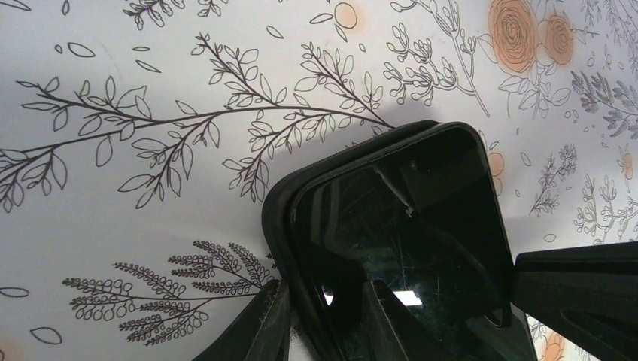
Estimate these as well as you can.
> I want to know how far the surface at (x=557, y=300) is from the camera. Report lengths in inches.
The depth is 4.1 in.
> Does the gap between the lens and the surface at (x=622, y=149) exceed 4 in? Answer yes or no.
Yes.
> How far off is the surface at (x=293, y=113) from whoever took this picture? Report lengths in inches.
4.0 in, roughly.
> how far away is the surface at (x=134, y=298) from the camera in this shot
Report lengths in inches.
Around 3.2 in.
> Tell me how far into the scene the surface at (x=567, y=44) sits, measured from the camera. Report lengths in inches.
I'd estimate 7.0 in.
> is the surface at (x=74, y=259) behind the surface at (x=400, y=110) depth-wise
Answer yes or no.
No.
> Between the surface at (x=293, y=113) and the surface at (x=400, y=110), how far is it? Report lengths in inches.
I'd say 1.7 in.
